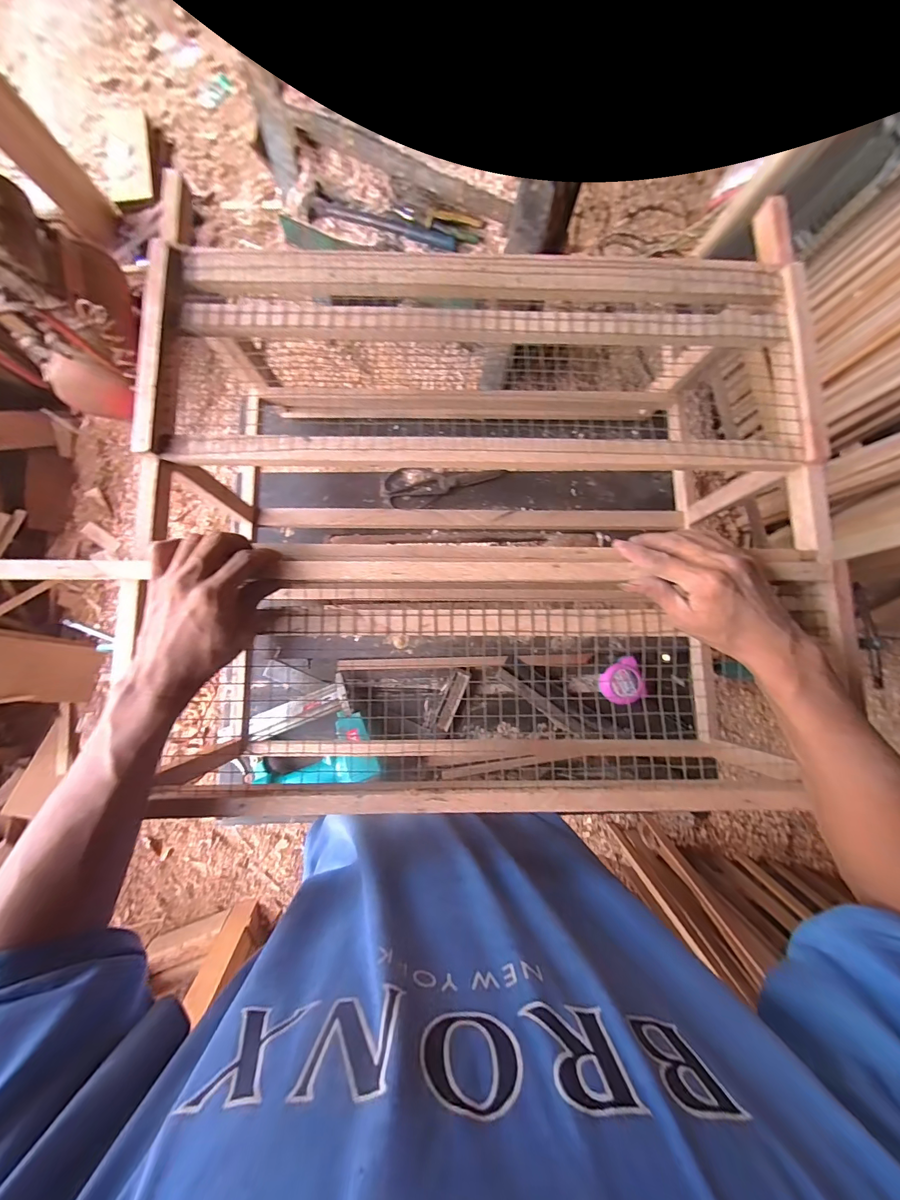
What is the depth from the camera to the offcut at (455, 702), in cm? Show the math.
Edges: (464, 670), (442, 734)
True size across the line of sight ~ 10.8 cm
Size in the image = sqrt((464 - 442)**2 + (734 - 670)**2) = 68 px
Focal length ~ 400 px
Depth = focal length * true size / size in the image = 400 * 10.8 / 68 = 63.5 cm
